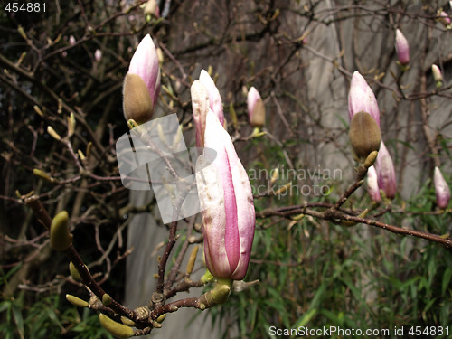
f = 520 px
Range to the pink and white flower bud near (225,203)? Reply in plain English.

About 24.4 centimetres.

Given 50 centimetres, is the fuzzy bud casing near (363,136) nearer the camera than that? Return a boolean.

true

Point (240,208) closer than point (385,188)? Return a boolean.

true

